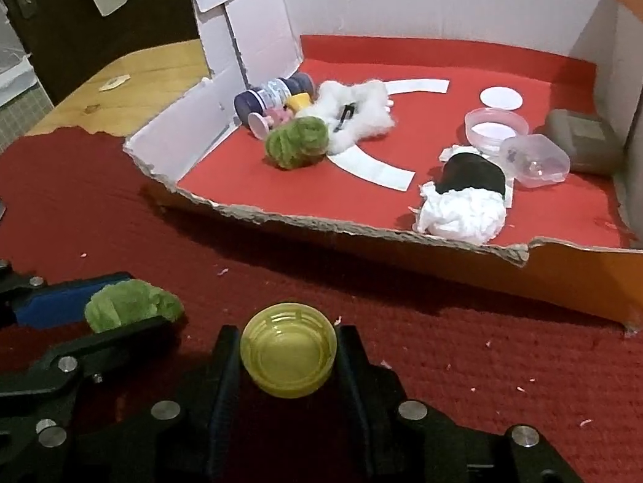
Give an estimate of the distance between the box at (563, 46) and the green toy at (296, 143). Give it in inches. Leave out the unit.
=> 8.7
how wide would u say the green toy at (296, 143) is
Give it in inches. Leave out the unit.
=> 1.5
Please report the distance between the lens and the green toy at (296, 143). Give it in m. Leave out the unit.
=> 0.202
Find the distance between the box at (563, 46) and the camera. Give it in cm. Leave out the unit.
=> 19.6
